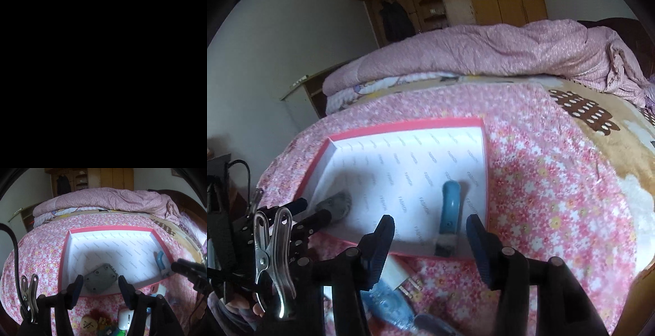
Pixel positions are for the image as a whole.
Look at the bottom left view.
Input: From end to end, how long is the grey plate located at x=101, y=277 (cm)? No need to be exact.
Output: 7 centimetres, roughly.
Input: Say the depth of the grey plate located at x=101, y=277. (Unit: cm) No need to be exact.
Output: Approximately 15 centimetres.
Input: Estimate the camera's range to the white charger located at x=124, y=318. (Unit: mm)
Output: It's 96 millimetres away.
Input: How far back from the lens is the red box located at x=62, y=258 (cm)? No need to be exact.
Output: I'd say 15 centimetres.
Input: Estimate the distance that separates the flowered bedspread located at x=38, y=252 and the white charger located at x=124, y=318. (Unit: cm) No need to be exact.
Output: I get 28 centimetres.
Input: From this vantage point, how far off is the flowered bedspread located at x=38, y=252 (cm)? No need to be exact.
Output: Looks like 20 centimetres.
